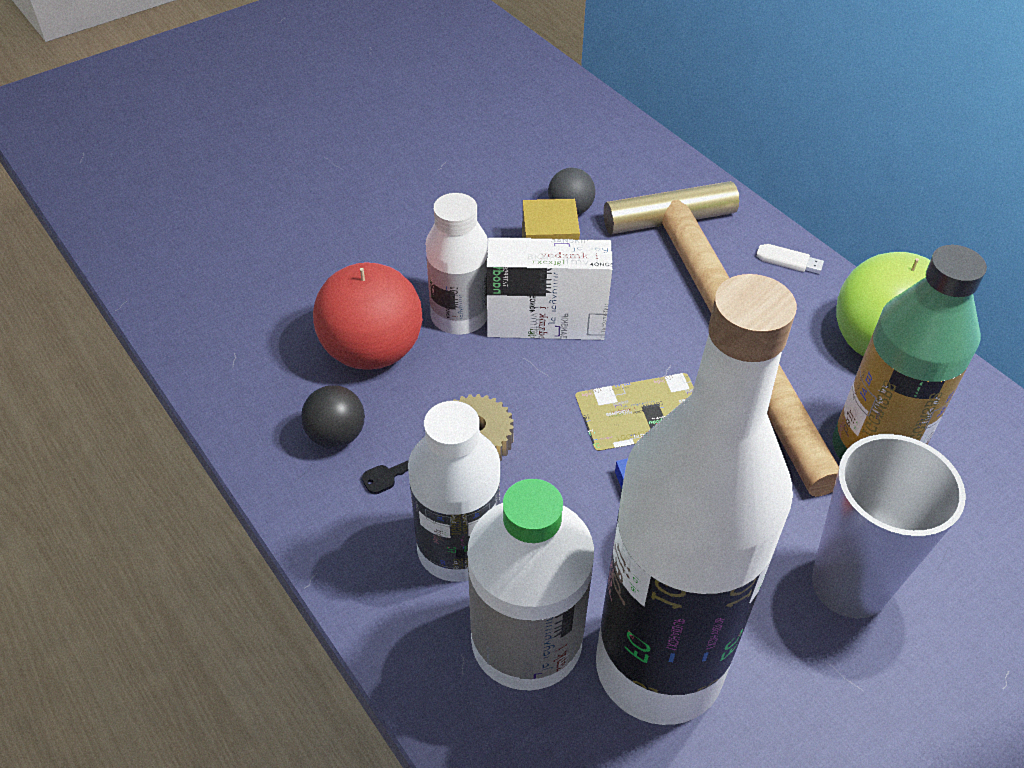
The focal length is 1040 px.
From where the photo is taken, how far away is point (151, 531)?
1.692 metres

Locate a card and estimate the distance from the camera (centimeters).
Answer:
(630, 408), 74.1 centimeters

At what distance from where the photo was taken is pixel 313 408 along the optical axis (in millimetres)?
689

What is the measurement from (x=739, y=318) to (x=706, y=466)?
7.8 cm

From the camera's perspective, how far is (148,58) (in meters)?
1.027

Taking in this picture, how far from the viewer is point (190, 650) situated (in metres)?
1.557

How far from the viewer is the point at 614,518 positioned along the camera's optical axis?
0.682 metres

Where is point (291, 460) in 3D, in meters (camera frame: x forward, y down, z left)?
(0.709, 0.052, 0.151)

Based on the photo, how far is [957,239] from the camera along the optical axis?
3.545 ft

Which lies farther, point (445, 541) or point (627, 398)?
point (627, 398)

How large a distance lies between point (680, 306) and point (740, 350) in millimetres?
428

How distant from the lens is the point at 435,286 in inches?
29.86

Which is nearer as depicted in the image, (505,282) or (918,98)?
(505,282)

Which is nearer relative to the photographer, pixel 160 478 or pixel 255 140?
pixel 255 140

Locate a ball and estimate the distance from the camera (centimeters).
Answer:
(573, 188), 84.8 centimeters

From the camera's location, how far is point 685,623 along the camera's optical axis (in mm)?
500

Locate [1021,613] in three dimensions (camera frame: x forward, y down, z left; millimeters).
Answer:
(640, 141, -314)

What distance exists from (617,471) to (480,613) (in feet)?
0.578

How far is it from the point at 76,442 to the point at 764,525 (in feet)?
5.286
